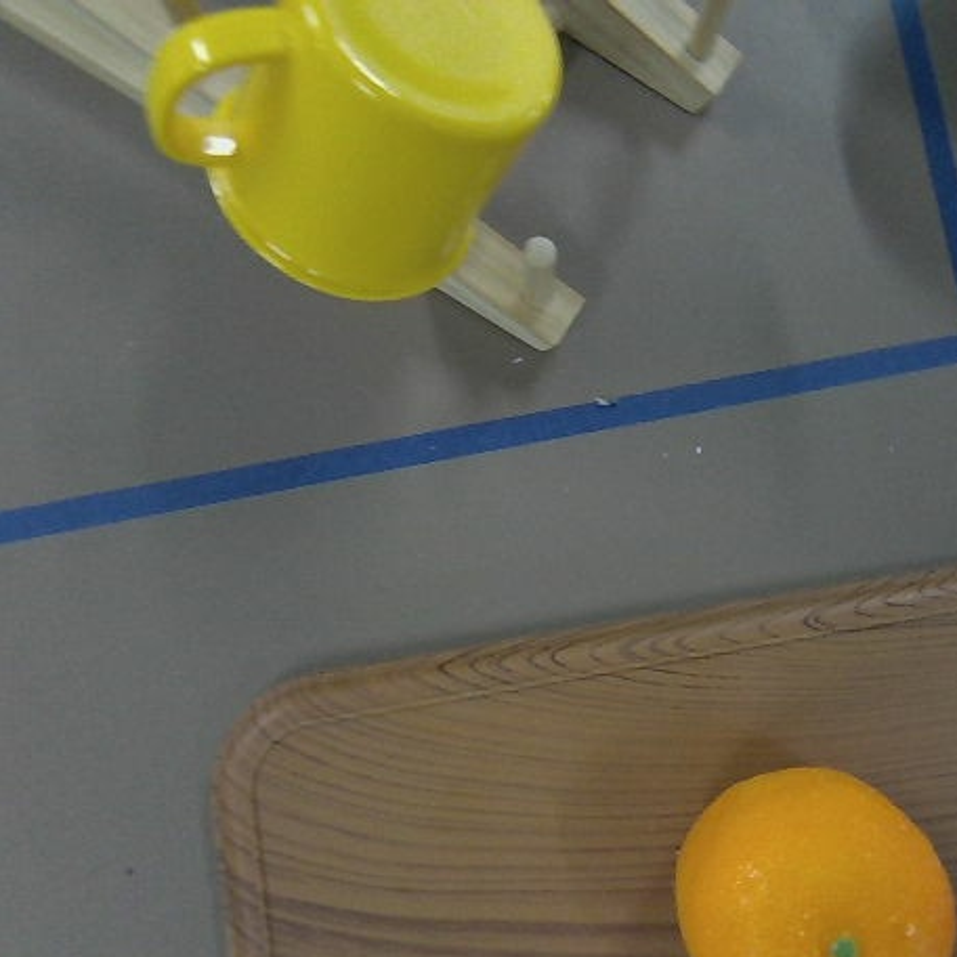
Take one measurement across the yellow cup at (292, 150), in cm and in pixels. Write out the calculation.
Real size ≈ 8.6 cm
Endpoints: (162, 150), (519, 150)
Size in pixels = 519 - 162 = 357 px
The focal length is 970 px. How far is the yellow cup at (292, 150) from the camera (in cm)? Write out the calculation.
Depth = focal length × real size / size in pixels = 970 × 8.6 / 357 = 23.4 cm
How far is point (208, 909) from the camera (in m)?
0.294
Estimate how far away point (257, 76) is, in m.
0.226
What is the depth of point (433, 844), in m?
0.292
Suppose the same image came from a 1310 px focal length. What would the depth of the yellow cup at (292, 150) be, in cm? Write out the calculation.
Depth = focal length × real size / size in pixels = 1310 × 8.6 / 357 = 31.6 cm
